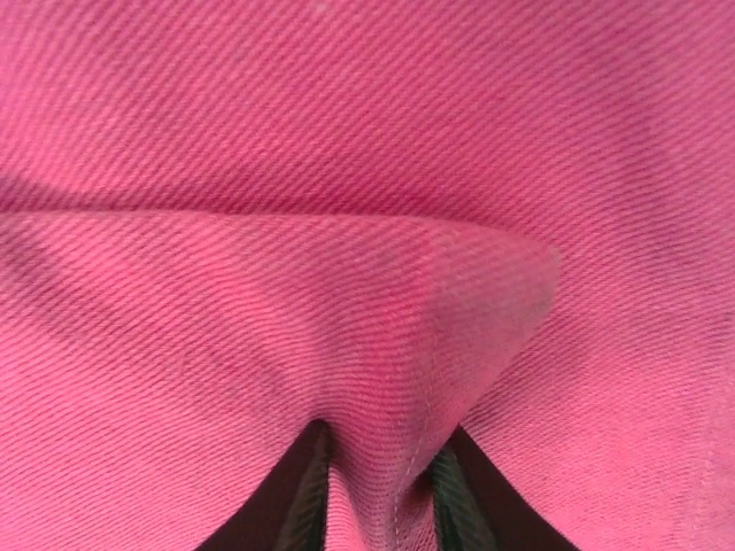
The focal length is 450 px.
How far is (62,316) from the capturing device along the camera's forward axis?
7.9 cm

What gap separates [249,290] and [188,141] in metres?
0.026

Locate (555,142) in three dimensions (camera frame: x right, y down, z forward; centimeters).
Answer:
(3.0, -2.2, 7.4)

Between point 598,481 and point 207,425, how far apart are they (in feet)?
0.284

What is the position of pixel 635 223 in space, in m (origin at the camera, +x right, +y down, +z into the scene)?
(0.046, -0.009, 0.079)

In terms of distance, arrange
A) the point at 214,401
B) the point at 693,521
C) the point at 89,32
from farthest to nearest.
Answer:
1. the point at 693,521
2. the point at 214,401
3. the point at 89,32

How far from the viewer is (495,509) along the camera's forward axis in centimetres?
5.8

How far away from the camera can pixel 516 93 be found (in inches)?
2.78

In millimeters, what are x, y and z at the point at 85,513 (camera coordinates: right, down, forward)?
(-62, 51, 96)

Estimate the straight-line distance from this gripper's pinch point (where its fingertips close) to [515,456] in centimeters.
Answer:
2.9

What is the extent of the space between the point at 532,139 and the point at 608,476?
7.8 centimetres

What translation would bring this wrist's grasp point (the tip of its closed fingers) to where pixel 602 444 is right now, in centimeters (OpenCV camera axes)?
(4.8, 0.2, 0.2)

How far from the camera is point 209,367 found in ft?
0.280

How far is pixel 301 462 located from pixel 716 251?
0.269ft

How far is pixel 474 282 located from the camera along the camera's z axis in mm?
76

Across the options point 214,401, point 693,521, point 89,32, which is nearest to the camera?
point 89,32

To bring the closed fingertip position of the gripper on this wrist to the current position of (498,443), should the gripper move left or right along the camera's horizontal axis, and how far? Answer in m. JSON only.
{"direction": "right", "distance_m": 0.025}

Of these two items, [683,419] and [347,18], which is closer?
[347,18]

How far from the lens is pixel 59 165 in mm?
72

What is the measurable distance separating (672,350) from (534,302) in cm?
3.3

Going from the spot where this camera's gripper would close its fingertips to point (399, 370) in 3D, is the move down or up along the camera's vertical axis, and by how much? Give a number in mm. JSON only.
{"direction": "up", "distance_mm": 19}

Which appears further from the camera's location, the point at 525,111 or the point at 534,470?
the point at 534,470

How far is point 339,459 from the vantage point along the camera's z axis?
88 mm

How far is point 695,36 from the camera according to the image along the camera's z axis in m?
0.069

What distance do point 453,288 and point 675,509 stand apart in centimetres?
8.6

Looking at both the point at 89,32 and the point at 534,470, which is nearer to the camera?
the point at 89,32

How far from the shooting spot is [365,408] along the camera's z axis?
8.0 cm
